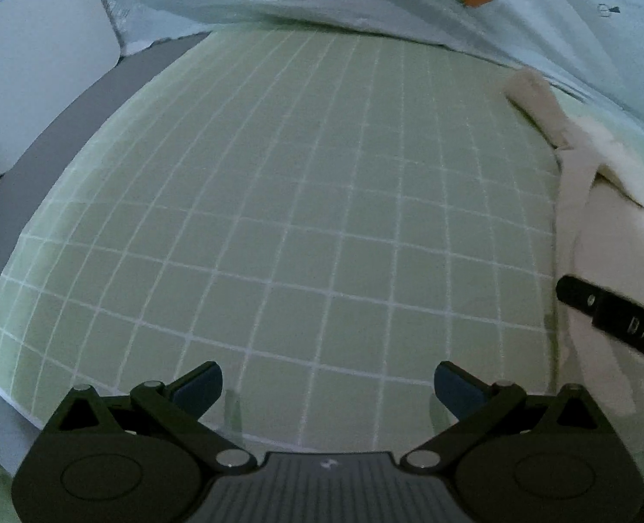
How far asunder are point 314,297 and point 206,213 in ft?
0.354

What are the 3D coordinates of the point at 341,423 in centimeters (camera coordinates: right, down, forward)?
(1.0, 8.5, 15.6)

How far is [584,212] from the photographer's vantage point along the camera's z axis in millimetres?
246

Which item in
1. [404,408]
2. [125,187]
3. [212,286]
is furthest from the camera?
[125,187]

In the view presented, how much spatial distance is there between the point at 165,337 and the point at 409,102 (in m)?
0.336

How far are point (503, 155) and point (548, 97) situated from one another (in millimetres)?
155

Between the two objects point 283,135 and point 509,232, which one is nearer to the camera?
point 509,232

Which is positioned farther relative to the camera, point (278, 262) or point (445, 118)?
point (445, 118)

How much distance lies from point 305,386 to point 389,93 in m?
0.329

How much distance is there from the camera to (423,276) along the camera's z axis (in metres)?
0.206

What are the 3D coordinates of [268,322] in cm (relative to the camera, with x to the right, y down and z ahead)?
(-3.2, 3.6, 18.7)

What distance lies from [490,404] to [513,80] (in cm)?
46.6

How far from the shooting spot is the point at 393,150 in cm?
27.7

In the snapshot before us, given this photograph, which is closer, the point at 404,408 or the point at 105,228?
the point at 404,408

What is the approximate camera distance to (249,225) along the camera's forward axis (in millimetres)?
226

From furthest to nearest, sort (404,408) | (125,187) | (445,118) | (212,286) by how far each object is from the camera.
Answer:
1. (445,118)
2. (125,187)
3. (212,286)
4. (404,408)

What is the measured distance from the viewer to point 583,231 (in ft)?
0.767

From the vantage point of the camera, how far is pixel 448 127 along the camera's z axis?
306 mm

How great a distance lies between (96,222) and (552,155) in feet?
1.585

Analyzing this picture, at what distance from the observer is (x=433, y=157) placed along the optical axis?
27.4cm

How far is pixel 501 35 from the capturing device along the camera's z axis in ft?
1.347

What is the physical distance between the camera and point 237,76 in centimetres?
36.3

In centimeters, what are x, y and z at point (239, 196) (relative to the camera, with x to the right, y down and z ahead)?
(-6.4, -5.1, 24.1)
